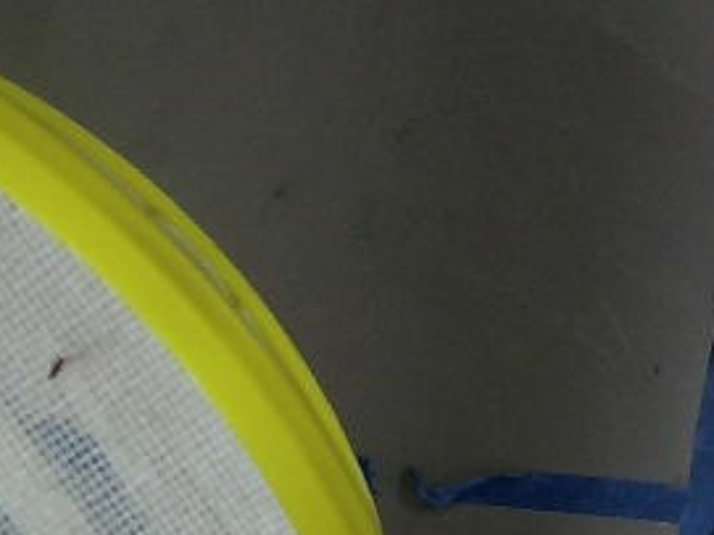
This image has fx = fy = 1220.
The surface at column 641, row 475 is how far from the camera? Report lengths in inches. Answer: 11.9
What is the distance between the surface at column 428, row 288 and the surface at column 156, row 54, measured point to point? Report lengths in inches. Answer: 3.3
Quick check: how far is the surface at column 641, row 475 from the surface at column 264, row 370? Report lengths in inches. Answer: 7.6
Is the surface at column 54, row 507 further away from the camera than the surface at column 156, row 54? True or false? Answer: false
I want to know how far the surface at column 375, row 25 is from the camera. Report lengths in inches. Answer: 11.2
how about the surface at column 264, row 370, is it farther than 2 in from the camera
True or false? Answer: true
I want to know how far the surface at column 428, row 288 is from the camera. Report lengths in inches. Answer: 11.5
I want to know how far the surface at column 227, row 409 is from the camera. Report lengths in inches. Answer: 5.2
